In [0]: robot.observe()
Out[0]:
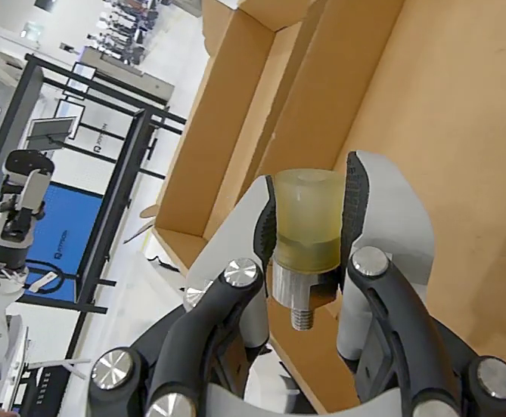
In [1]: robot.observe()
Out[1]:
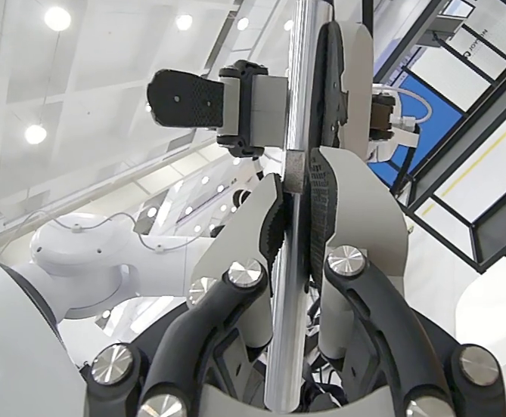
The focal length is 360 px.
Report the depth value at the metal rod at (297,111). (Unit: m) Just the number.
0.126
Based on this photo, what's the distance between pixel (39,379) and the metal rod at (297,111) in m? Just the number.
0.365
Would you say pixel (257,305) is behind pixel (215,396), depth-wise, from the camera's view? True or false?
True.
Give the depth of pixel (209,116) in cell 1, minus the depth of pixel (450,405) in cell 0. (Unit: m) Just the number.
0.131
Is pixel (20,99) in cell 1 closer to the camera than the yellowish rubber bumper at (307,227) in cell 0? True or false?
False.
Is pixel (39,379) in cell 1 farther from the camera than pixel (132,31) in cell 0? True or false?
False.
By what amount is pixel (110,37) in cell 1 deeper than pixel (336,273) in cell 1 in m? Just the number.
3.921
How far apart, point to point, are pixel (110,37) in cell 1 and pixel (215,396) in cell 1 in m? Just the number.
4.607
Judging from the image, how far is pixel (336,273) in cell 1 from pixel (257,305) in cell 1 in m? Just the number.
0.020
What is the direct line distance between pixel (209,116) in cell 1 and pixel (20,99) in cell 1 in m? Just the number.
4.423
